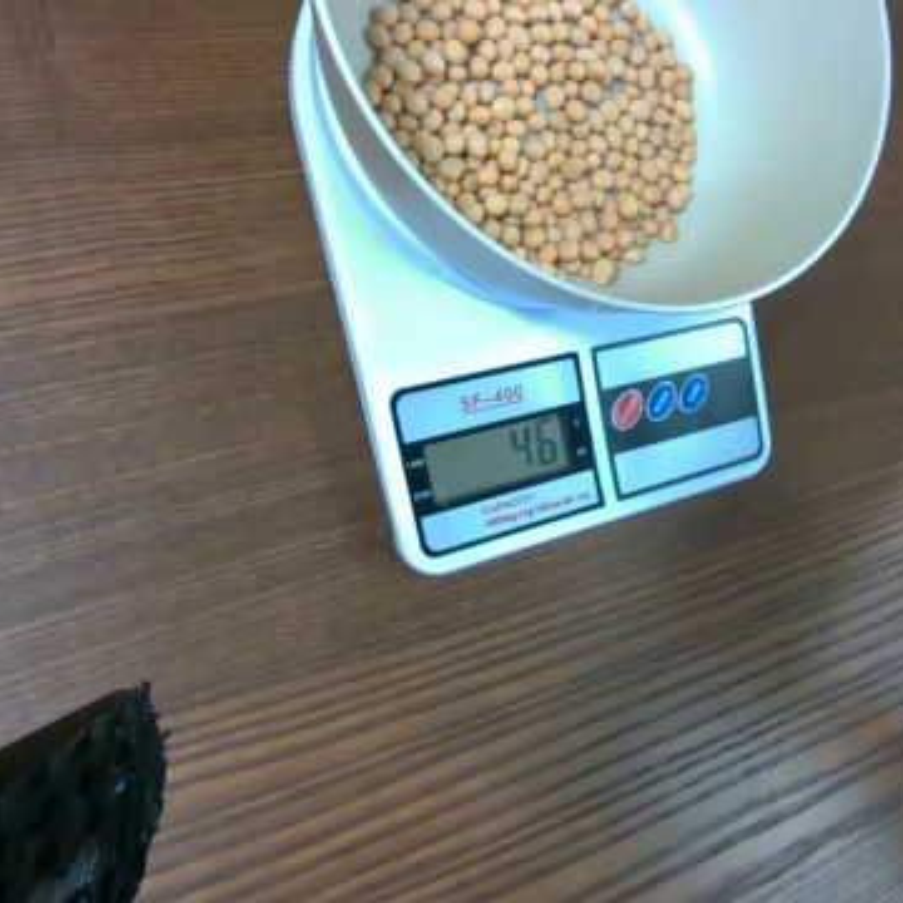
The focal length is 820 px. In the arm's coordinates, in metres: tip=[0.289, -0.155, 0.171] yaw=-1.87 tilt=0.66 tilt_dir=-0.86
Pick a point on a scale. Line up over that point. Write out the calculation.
Scale: at (560, 417)
Going straight down, the gripper lands at: (341, 601)
Gap right in the image ≈ 0.069 m
Gap up in the image ≈ 0.062 m
Image right, in the arm's axes = (cos(yaw), sin(yaw)) = (cos(-1.87), sin(-1.87)) = (-0.295, -0.956)
Image up, in the arm's axes = (-sin(yaw), cos(yaw)) = (0.956, -0.295)
Move = gap right · image right + gap up · image up = 0.069 · (-0.295, -0.956) + 0.062 · (0.956, -0.295) = (0.039, -0.084) m
Target = tip + move = (0.289, -0.155) + (0.039, -0.084) = (0.328, -0.239) m
Distance to move = √(0.039² + (-0.084)²) = 0.093 m
Lined up before the move (within 0.02 m)? 0.093 ≥ 0.02, so no
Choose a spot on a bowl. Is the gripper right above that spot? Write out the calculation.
Bowl: at (788, 58)
Going straight down, the gripper lands at: (341, 601)
Gap right in the image ≈ 0.125 m
Gap up in the image ≈ 0.175 m
Image right, in the arm's axes = (cos(yaw), sin(yaw)) = (cos(-1.87), sin(-1.87)) = (-0.295, -0.956)
Image up, in the arm's axes = (-sin(yaw), cos(yaw)) = (0.956, -0.295)
Move = gap right · image right + gap up · image up = 0.125 · (-0.295, -0.956) + 0.175 · (0.956, -0.295) = (0.130, -0.171) m
Target = tip + move = (0.289, -0.155) + (0.130, -0.171) = (0.419, -0.326) m
Distance to move = √(0.130² + (-0.171)²) = 0.215 m
Lined up (within 0.02 m)? 0.215 ≥ 0.02, so no
